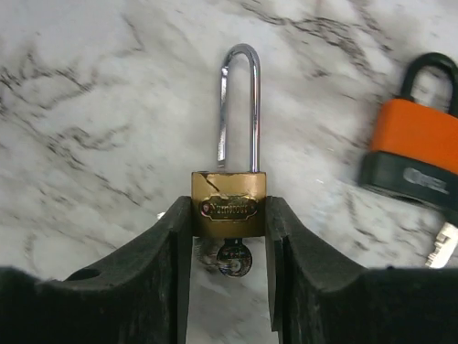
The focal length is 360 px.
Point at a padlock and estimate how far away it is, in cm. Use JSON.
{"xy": [229, 200], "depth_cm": 14.3}
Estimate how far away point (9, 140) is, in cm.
15.3
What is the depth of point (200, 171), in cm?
15.0
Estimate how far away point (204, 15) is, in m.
0.16
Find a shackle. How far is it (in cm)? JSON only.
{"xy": [435, 60], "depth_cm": 16.9}
